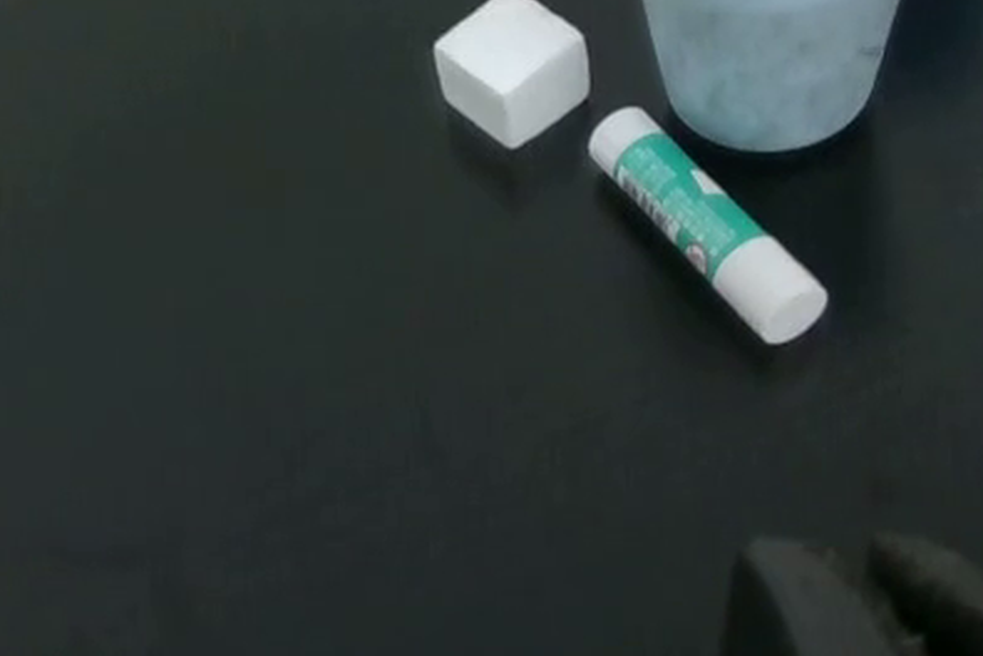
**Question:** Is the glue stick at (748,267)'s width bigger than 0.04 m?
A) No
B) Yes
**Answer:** A

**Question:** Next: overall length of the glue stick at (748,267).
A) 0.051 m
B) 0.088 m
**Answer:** B

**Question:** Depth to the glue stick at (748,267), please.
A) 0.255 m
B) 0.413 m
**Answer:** B

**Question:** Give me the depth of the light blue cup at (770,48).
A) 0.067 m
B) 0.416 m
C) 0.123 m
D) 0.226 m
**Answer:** B

